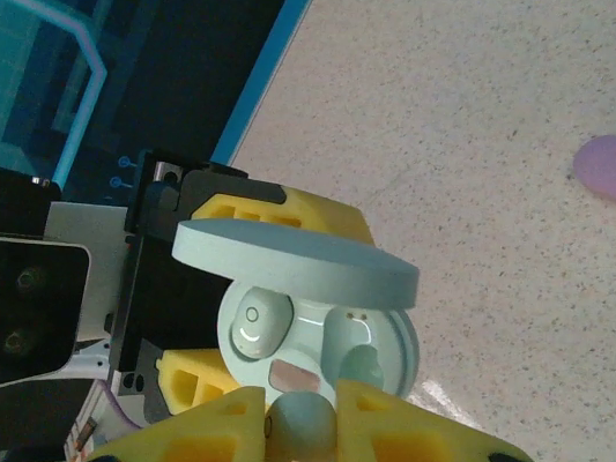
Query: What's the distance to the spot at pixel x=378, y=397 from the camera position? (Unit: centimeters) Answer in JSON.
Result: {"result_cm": 8.1}
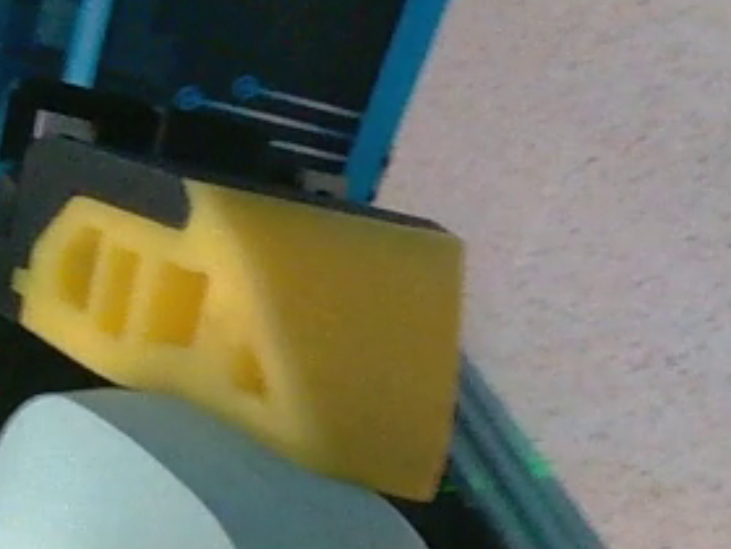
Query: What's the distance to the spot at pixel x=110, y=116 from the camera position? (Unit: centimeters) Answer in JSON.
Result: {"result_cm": 16.9}
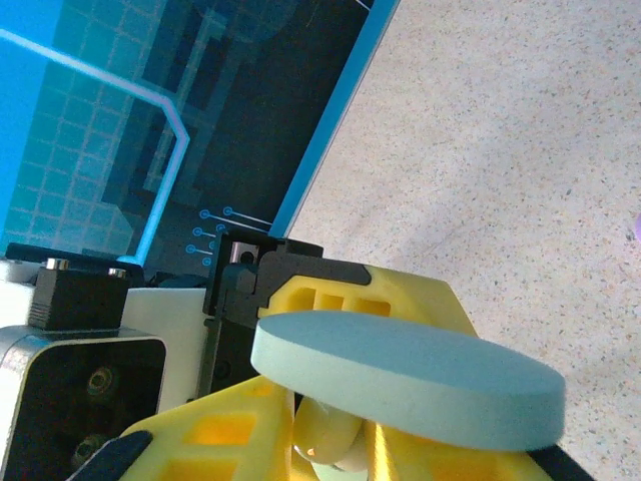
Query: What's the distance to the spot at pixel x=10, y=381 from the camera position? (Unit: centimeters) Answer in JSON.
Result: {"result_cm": 8.7}
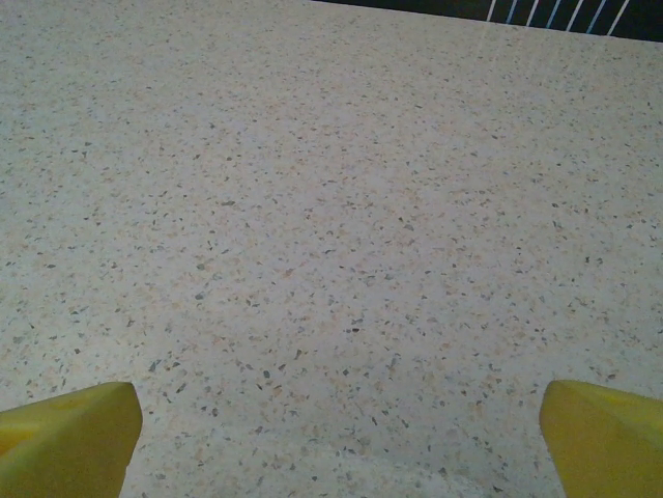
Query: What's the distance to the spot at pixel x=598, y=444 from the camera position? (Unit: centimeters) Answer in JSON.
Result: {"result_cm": 7.4}
